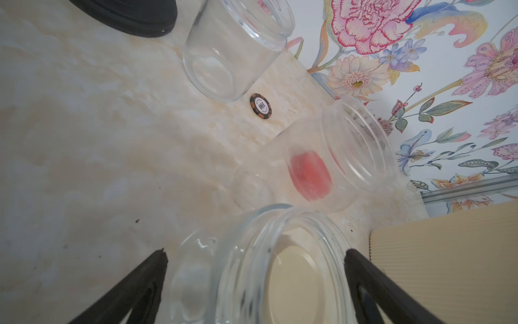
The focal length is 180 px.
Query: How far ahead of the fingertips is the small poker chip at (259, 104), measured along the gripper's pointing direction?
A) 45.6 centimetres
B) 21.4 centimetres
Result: B
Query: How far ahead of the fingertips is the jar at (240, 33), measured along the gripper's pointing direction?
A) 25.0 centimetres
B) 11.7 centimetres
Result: B
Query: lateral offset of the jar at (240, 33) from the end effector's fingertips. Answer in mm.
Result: 13 millimetres to the left
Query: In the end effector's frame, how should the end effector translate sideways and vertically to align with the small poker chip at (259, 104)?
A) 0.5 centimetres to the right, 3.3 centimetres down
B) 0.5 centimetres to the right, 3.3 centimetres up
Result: B
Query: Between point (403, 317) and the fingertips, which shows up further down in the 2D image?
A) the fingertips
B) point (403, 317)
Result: B
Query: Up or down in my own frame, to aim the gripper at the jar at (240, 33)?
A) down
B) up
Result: B
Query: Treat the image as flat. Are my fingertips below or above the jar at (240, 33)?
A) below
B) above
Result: A
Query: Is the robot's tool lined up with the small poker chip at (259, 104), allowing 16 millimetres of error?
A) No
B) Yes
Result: A
